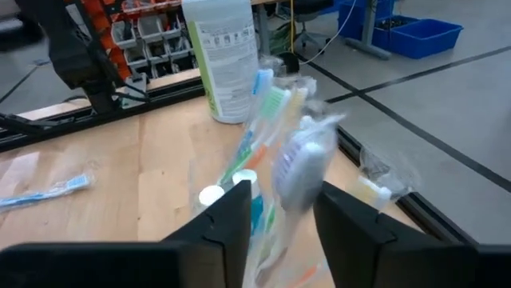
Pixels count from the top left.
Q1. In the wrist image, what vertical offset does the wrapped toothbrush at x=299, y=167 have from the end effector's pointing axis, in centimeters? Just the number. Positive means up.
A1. 1.6

